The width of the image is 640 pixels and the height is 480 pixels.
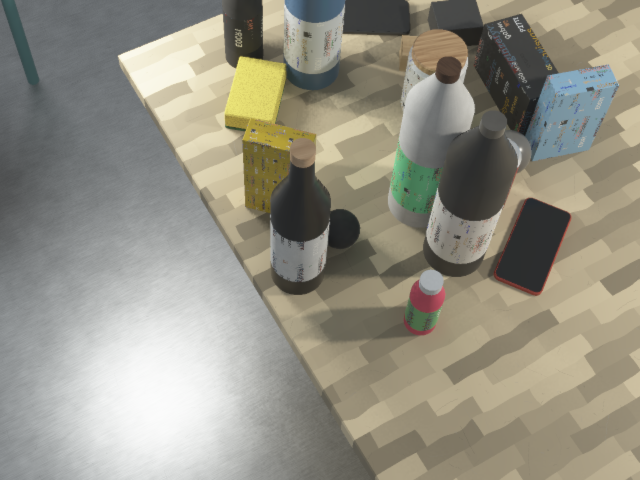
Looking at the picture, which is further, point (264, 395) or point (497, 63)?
point (264, 395)

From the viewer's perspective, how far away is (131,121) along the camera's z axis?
2.438 m

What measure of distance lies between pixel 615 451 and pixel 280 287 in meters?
0.492

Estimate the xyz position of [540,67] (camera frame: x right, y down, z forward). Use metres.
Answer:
(0.324, -0.253, 1.512)

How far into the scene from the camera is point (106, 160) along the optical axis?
93.75 inches

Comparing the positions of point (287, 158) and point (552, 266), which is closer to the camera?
point (287, 158)

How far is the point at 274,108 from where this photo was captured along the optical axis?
60.38 inches

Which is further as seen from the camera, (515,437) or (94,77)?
(94,77)

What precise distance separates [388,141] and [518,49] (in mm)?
235

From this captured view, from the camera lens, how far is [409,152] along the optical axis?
1344mm

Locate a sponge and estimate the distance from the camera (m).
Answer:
[255,93], 1.546 m

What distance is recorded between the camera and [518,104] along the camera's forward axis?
152.2 centimetres

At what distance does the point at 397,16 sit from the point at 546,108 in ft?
1.111

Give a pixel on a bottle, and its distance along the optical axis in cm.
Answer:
(425,303), 132.3 cm

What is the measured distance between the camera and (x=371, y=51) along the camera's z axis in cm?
164.2

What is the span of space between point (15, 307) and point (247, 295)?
0.493 meters

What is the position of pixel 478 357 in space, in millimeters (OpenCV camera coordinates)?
(214, 159, 1388)

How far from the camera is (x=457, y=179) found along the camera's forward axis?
1.253 meters

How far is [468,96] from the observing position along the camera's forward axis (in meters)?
1.286
